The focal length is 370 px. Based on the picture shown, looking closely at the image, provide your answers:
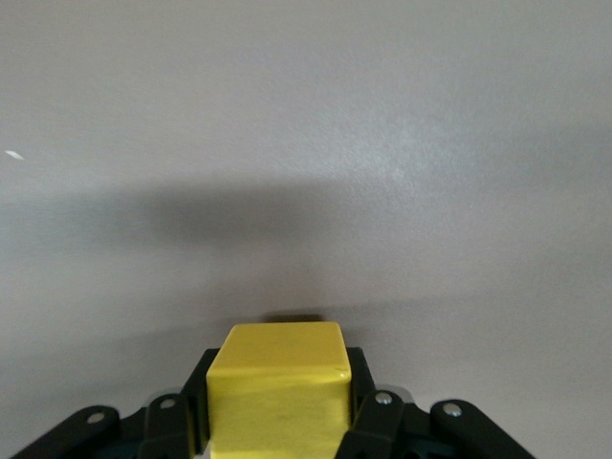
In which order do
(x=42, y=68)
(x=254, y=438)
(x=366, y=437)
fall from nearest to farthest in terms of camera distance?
(x=366, y=437) < (x=254, y=438) < (x=42, y=68)

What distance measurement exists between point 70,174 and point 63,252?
38mm

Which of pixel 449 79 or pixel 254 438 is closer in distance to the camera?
pixel 254 438

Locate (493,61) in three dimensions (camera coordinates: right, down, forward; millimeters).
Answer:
(88, -80, 173)

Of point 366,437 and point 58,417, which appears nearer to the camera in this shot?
point 366,437

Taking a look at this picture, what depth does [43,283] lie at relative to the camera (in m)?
0.179

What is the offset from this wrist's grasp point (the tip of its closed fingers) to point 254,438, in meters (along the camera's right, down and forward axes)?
(-0.008, 0.013, -0.035)

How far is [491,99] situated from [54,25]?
205mm

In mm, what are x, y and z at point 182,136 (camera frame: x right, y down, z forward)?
(-59, -45, 174)

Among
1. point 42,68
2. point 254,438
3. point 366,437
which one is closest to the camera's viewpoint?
point 366,437

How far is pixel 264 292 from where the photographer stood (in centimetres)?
18.2

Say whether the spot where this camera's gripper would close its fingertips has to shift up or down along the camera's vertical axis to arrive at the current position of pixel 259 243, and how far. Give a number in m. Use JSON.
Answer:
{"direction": "up", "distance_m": 0.054}

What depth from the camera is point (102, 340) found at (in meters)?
0.182

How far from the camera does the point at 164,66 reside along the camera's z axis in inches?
6.70

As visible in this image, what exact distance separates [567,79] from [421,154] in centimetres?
7.8

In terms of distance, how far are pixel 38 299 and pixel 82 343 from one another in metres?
0.030

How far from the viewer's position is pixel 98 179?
0.175 m

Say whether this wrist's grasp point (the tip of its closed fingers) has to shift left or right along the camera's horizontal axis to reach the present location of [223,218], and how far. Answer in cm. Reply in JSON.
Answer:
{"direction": "left", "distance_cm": 3.0}

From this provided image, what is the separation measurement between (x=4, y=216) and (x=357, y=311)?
0.176 m

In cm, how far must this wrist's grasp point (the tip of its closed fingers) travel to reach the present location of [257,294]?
3.7

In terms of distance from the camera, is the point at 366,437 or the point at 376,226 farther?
the point at 376,226

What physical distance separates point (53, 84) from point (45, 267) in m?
0.086

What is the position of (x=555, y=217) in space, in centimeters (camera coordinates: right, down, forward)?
(12.2, -0.7, 18.2)

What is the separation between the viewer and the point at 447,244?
0.182m

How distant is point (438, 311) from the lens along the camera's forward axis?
7.28 inches

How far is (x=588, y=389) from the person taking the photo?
19.1cm

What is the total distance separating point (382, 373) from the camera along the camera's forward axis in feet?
0.615
